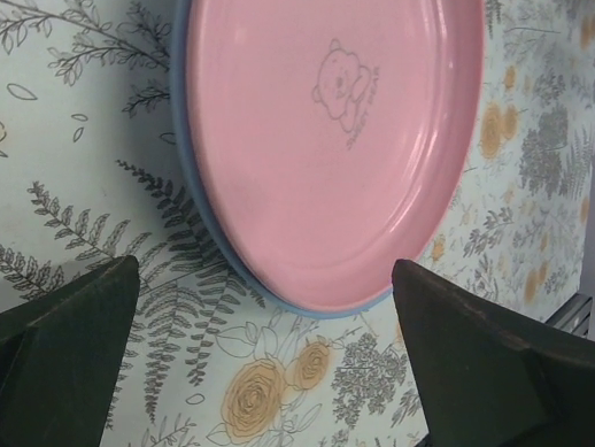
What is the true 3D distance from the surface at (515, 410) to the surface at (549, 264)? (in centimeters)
55.1 centimetres.
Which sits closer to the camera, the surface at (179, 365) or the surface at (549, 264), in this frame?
The surface at (179, 365).
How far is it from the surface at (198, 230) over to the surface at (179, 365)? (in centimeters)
5.6 centimetres.
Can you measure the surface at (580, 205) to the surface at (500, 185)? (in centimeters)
30.1 centimetres.
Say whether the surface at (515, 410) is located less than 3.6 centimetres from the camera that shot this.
No.
